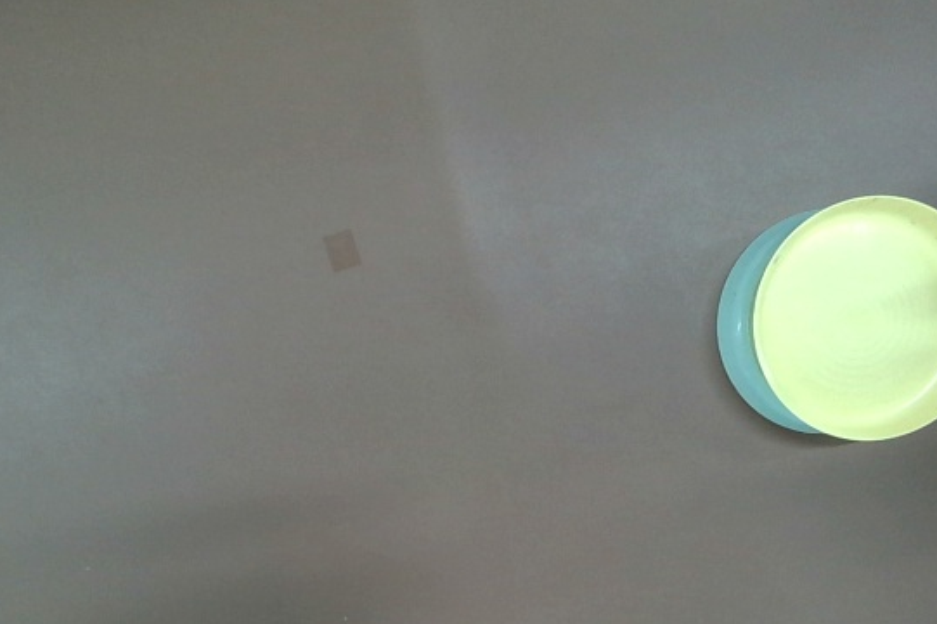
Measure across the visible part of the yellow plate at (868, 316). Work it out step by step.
Real span ~ 18.2 cm
Opposite edges: (851, 200), (851, 441)
Span in the image = 441 - 200 = 241 px
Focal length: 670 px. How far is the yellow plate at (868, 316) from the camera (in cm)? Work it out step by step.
Distance from the camera = focal length * real span / span in the image = 670 * 18.2 / 241 = 50.6 cm
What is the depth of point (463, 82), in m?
0.525
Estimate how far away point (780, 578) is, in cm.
56.1
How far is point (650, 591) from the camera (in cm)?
56.4
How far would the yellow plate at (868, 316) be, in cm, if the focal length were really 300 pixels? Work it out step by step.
Distance from the camera = focal length * real span / span in the image = 300 * 18.2 / 241 = 22.7 cm
